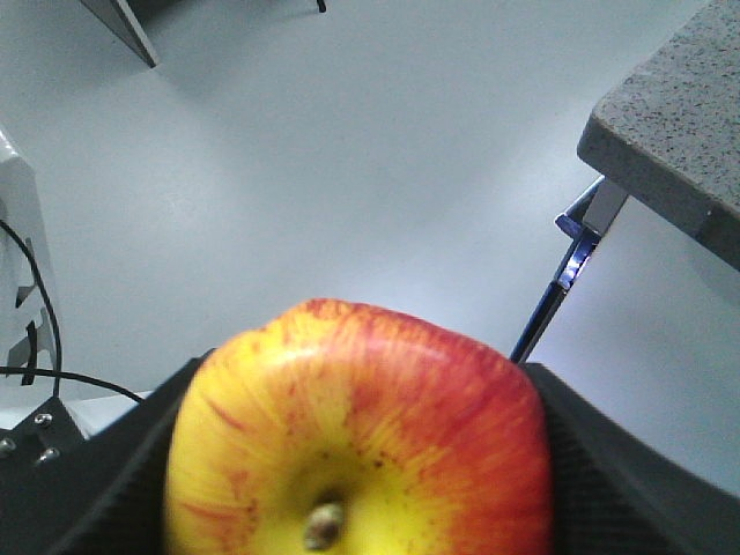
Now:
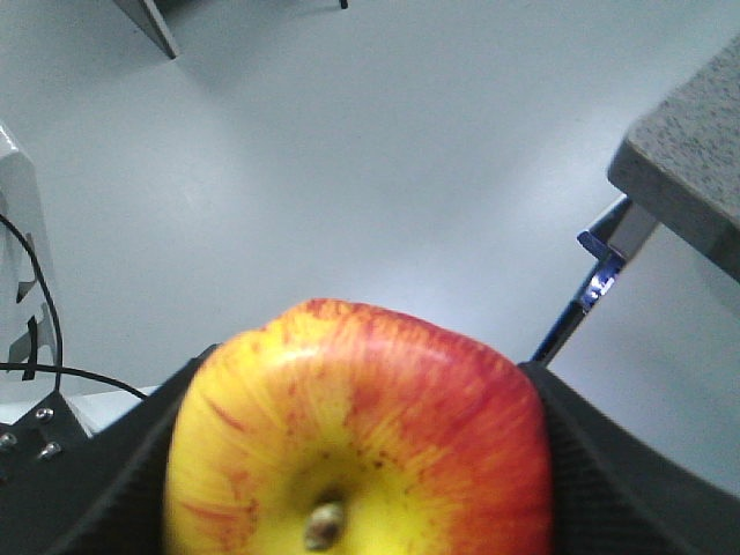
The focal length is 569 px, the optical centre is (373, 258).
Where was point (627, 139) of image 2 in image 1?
[593, 114]
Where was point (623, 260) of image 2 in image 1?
[599, 237]
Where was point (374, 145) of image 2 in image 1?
[357, 145]
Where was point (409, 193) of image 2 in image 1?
[394, 191]
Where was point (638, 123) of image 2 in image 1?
[604, 99]
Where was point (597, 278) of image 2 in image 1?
[574, 257]
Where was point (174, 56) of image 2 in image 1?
[154, 64]
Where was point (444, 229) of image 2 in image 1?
[429, 225]
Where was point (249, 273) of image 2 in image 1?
[237, 276]
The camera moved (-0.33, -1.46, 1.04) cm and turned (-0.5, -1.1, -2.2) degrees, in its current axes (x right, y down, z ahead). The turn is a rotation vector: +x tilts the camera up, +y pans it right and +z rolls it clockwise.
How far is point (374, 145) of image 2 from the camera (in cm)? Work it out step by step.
In image 1: (357, 145)
Lens distortion: small
With the camera's turn undone = (357, 145) rotated by (0.5, 1.1, 2.2) degrees = (372, 140)
Parallax in y = 140 − 145 = -5 px, too small to triangulate
Depth ≈ 138.9 cm
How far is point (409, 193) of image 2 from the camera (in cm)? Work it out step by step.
In image 1: (394, 191)
Lens distortion: small
With the camera's turn undone = (394, 191) rotated by (0.5, 1.1, 2.2) degrees = (408, 187)
Parallax in y = 187 − 193 = -6 px, too small to triangulate
Depth ≈ 132.9 cm
